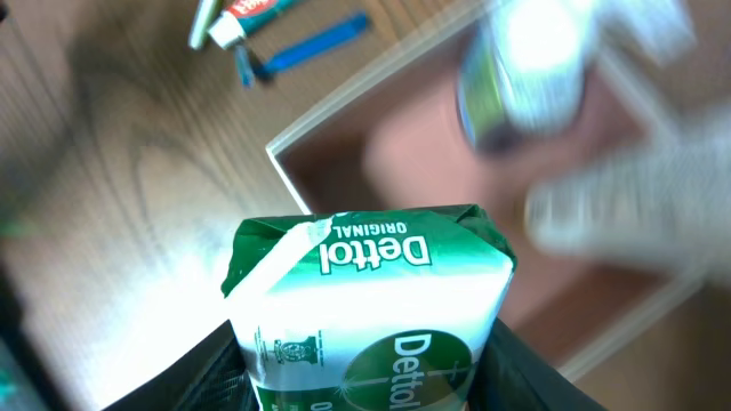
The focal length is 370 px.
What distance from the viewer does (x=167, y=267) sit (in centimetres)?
30.0

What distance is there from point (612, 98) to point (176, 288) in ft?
1.10

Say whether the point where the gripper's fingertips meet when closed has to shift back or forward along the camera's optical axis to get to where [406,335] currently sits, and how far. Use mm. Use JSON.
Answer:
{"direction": "back", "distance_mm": 25}

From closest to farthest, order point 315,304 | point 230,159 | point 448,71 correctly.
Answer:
1. point 315,304
2. point 448,71
3. point 230,159

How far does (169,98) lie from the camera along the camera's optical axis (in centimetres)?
31.4

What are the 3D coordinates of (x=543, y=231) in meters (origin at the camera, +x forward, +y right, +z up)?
(0.239, 0.117, -0.018)

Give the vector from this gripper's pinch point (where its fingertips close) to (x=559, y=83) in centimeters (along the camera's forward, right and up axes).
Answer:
(9.3, 10.1, 9.6)

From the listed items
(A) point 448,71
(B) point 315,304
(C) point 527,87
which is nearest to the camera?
(B) point 315,304

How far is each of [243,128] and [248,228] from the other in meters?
0.25

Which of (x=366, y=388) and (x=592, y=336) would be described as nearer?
(x=366, y=388)

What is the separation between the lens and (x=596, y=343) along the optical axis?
20.0 centimetres

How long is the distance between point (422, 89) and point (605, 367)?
25.0 centimetres

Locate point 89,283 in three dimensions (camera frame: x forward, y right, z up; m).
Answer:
(0.302, -0.224, -0.066)

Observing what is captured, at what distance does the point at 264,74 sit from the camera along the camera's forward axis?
31.2cm

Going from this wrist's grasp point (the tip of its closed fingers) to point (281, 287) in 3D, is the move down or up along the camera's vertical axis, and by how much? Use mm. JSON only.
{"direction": "up", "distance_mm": 21}

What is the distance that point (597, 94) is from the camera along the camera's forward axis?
0.747ft

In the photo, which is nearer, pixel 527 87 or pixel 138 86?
pixel 527 87

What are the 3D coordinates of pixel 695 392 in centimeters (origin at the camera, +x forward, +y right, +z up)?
(26.9, 24.3, -13.8)

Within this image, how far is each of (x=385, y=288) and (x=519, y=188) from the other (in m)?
0.26

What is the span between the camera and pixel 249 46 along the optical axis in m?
0.32

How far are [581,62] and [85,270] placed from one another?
1.257 ft

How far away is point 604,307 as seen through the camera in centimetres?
22.4

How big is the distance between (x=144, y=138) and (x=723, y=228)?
37.5 cm

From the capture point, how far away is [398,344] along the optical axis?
71 mm

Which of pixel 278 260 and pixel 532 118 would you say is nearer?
pixel 278 260

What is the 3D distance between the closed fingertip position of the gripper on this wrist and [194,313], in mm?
246

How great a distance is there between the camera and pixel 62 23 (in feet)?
1.07
